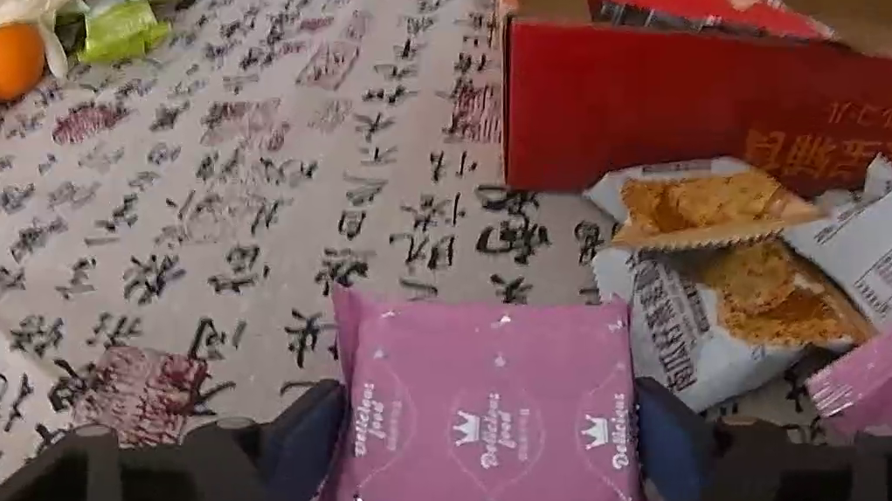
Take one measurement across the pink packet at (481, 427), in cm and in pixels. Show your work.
Real size ~ 6.1 cm
Endpoints: (349, 421), (636, 435)
Size in the image = sqrt((636 - 349)**2 + (435 - 421)**2) = 287 px
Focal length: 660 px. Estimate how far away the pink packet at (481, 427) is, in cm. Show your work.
Distance = focal length * real size / size in the image = 660 * 6.1 / 287 = 14.0 cm
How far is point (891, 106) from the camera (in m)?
0.209
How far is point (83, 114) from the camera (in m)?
0.292
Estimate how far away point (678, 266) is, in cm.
18.6
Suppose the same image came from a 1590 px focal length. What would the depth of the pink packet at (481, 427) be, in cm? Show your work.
Distance = focal length * real size / size in the image = 1590 * 6.1 / 287 = 33.8 cm
